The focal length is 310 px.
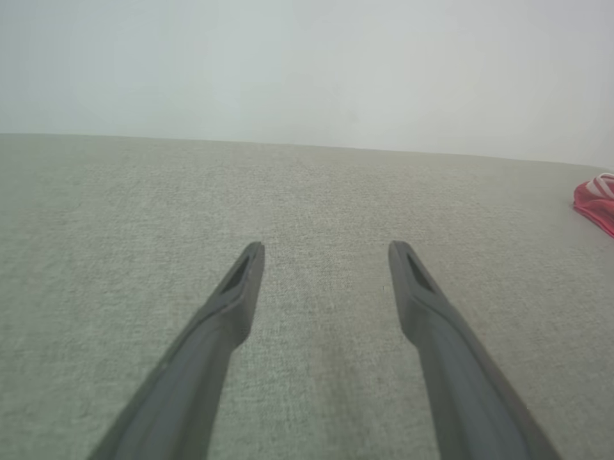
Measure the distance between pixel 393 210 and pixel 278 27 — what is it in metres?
0.345

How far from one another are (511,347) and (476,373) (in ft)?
0.375

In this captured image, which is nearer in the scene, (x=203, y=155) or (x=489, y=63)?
(x=203, y=155)

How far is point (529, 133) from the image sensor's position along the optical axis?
1.999ft

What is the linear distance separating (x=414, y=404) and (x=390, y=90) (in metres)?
0.500

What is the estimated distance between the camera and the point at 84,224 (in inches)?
7.12

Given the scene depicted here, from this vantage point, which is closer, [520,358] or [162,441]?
[162,441]

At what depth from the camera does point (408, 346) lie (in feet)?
0.460

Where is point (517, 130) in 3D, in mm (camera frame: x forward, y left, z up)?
(597, -422, 202)

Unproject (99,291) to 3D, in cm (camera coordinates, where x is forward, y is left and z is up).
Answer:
(14.4, 9.6, -2.9)

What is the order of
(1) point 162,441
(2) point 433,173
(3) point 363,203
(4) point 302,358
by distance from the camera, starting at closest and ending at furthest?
(1) point 162,441
(4) point 302,358
(3) point 363,203
(2) point 433,173

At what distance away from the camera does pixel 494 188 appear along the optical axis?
1.003 ft

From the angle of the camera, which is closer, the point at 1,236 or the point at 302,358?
the point at 302,358

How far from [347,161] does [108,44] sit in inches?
13.81

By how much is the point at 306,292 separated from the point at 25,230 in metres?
0.159

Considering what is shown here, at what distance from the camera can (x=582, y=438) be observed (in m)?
0.116

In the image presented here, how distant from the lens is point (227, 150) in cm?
30.8

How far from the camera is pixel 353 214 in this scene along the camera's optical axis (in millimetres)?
223

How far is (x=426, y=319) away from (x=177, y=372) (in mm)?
58

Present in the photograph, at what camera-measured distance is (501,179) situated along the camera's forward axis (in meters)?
0.334

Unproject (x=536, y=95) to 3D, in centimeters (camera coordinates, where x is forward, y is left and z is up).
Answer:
(56.4, -44.0, 25.9)

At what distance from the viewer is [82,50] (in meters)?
0.400

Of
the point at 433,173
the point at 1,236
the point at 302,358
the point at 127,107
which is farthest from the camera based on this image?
the point at 127,107
